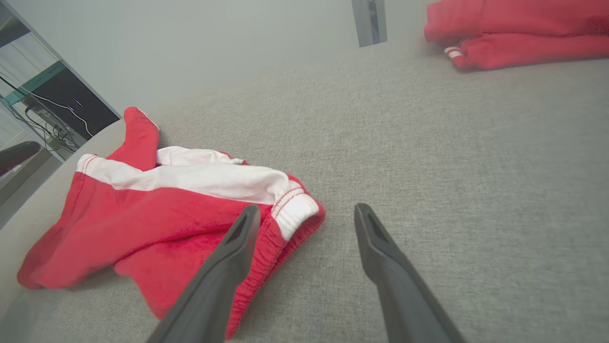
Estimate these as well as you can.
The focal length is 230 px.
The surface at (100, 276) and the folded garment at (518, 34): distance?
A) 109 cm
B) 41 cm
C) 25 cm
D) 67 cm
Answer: B)
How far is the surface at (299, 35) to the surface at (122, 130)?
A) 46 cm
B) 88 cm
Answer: A)
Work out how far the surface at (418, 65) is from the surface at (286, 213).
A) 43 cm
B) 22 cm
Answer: B)
